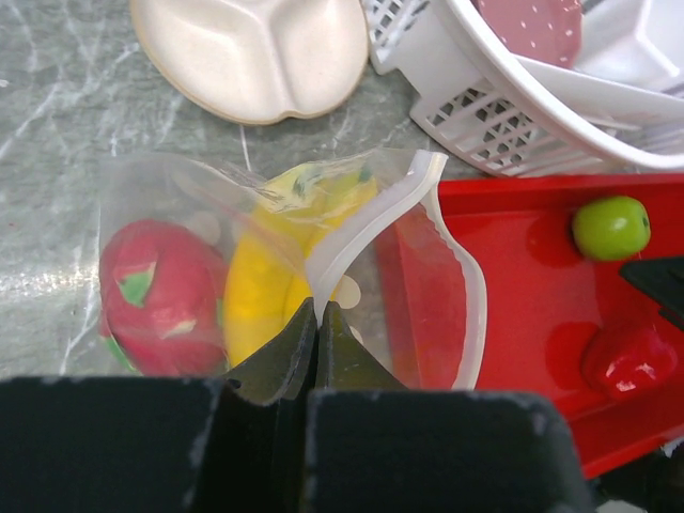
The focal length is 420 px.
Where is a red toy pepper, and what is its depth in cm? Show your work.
Location: (627, 360)
Edge pixels: (599, 389), (656, 333)
Apparent size = sqrt((656 - 599)^2 + (389 - 333)^2) = 80 px
True size ≈ 9.2 cm
Depth = focal length * true size / apparent size = 420 * 9.2 / 80 = 48.3 cm
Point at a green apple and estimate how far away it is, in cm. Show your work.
Location: (611, 227)
Edge pixels: (604, 199), (618, 260)
Apparent size = sqrt((618 - 604)^2 + (260 - 199)^2) = 63 px
True size ≈ 7.2 cm
Depth = focal length * true size / apparent size = 420 * 7.2 / 63 = 48.0 cm
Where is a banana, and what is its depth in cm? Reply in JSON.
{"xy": [267, 288], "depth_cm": 23.4}
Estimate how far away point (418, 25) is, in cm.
34.7
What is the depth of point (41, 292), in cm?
31.4
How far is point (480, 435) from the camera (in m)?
0.031
